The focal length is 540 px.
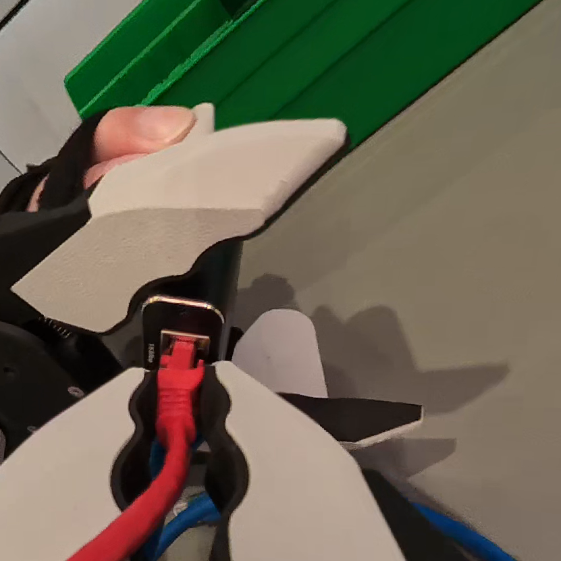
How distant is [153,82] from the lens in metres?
0.489

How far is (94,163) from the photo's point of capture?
154mm

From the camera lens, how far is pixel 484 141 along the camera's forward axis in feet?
1.017

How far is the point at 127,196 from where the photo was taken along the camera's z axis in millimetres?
124

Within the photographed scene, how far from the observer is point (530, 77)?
12.85 inches

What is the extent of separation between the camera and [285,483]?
0.088m

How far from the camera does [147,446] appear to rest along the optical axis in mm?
114
